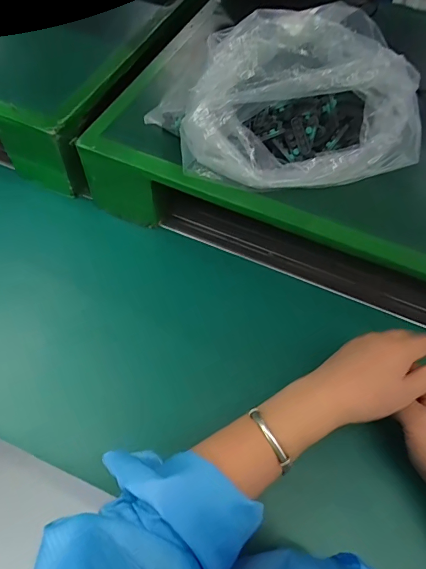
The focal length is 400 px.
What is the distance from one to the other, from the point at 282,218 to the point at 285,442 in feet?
0.70

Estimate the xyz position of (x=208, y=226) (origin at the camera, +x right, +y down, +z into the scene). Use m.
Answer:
(-0.006, -0.078, 0.538)

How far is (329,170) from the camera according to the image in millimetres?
399

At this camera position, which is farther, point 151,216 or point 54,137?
point 151,216

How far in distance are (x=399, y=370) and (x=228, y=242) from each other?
272mm

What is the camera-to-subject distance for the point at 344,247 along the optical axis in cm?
39.3

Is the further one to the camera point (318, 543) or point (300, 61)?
point (318, 543)

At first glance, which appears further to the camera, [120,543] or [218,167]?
[218,167]

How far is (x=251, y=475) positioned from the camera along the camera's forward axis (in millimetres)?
317

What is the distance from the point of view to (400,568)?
35.6 centimetres

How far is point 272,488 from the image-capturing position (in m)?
0.42

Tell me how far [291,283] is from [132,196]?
0.726ft

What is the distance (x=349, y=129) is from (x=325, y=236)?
15.0cm

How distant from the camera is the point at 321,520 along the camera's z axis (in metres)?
0.40

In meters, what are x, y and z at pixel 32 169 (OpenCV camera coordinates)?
(-0.237, -0.152, 0.530)

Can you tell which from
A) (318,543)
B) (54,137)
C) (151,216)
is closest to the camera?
(318,543)

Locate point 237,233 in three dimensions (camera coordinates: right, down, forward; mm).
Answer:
(33, -68, 533)

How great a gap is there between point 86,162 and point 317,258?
30.0cm

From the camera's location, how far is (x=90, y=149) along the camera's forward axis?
44.5 cm

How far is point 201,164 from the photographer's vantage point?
1.320 feet

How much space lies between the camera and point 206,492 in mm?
285

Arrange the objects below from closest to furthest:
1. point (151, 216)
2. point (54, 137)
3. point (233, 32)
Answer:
point (233, 32) < point (54, 137) < point (151, 216)

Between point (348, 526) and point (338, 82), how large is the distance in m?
0.41
